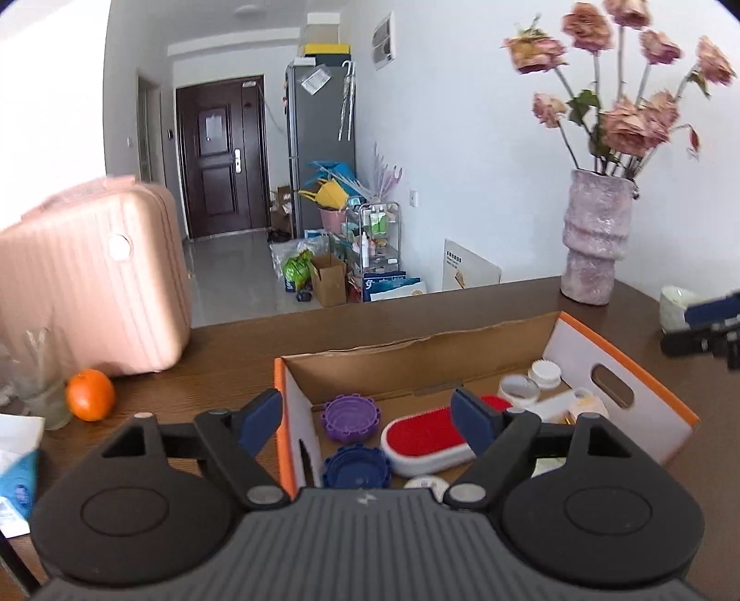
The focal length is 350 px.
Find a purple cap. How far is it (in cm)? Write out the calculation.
Position in the image: (348, 419)
Opposite edges: (321, 423), (381, 416)
Apparent size = sqrt((381 - 321)^2 + (423 - 416)^2) = 60 px
Real size: about 5.4 cm
Depth = focal length * real size / apparent size = 350 * 5.4 / 60 = 31.5 cm
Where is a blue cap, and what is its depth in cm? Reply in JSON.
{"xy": [355, 469], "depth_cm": 25.1}
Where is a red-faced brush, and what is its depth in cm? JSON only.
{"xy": [427, 436], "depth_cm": 26.9}
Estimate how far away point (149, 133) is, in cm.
290.3
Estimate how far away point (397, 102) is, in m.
1.776
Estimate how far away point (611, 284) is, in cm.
53.6
